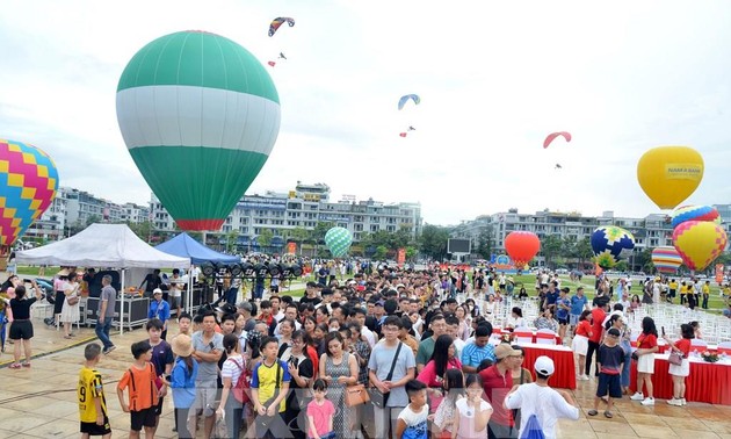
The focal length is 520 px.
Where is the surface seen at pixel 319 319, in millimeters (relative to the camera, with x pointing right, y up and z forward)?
(-717, -1570, 8203)

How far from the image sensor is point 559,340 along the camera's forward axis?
10930mm

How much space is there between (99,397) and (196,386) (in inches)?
39.4

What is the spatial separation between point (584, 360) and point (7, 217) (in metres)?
23.2

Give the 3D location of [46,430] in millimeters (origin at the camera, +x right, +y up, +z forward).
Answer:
(-4212, -2785, 6938)

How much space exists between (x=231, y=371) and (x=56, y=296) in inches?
438

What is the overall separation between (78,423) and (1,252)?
74.9 ft

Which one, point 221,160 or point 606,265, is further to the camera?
point 606,265

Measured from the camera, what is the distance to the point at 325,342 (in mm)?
5980

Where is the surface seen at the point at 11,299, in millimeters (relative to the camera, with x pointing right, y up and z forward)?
(-6789, -1522, 10047)

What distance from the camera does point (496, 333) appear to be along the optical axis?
1105 cm

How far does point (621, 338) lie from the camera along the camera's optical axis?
9.34 meters

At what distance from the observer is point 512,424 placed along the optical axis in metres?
5.32

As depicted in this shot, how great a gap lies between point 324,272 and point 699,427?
23807 mm

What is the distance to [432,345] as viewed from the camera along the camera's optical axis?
629 cm

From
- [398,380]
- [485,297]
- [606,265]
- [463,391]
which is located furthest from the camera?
[606,265]

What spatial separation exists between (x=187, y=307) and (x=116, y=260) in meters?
3.63

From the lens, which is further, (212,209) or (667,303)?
(667,303)

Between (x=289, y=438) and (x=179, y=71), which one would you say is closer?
(x=289, y=438)

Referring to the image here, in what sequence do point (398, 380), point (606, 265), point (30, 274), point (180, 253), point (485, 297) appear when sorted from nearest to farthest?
1. point (398, 380)
2. point (180, 253)
3. point (485, 297)
4. point (30, 274)
5. point (606, 265)

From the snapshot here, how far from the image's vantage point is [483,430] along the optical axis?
4.72 m

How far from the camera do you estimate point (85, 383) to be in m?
5.54

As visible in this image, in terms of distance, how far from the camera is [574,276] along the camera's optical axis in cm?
5612
